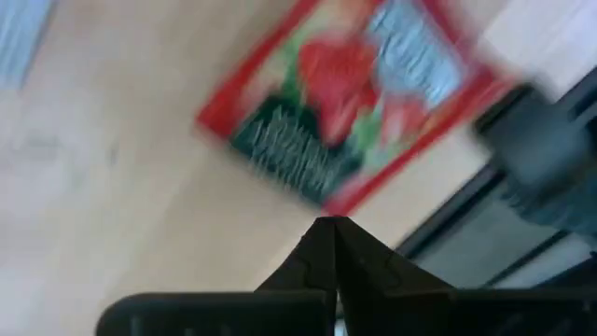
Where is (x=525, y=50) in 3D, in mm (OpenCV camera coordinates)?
(75, -40, 100)

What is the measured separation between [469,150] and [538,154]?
3.4 centimetres

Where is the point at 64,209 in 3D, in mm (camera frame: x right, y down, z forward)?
(-77, 13, 98)

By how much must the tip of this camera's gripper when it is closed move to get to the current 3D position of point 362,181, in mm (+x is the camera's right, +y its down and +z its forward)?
(13, -15, 5)

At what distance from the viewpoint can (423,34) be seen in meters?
0.091

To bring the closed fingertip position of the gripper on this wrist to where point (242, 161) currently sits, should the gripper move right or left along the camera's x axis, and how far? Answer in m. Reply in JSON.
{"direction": "left", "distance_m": 0.029}

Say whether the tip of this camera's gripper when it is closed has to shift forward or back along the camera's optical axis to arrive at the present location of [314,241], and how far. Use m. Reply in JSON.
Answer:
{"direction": "back", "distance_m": 0.027}

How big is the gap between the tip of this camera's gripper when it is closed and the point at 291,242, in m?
0.022

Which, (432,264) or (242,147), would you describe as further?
(432,264)

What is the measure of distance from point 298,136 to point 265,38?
0.103 ft

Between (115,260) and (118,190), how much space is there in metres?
0.032

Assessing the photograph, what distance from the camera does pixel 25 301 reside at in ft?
0.373

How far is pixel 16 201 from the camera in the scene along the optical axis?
9.3 centimetres

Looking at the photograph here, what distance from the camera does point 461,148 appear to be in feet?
0.374

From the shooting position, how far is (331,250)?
0.077 meters

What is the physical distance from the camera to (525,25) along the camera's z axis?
0.314ft

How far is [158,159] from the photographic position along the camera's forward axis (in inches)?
3.75

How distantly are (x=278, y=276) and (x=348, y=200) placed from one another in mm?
59

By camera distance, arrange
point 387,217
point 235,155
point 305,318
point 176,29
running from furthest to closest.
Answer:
point 387,217 → point 235,155 → point 176,29 → point 305,318

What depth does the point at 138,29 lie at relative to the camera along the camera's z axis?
77mm

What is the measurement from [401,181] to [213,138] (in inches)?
2.82

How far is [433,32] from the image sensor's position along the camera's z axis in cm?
9.1

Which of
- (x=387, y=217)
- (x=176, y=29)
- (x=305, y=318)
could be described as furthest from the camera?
(x=387, y=217)

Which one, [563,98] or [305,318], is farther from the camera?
[563,98]

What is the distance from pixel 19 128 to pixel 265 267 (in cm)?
9.4

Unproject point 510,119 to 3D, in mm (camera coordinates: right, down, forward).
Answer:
(78, -19, 111)

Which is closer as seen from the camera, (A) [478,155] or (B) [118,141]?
(B) [118,141]
